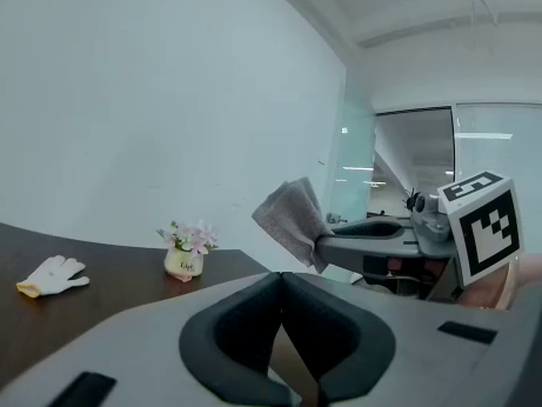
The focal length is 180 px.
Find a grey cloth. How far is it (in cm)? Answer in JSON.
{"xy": [290, 215], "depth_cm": 17.6}
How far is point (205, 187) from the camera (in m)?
0.788
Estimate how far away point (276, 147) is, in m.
1.072
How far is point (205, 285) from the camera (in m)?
0.494
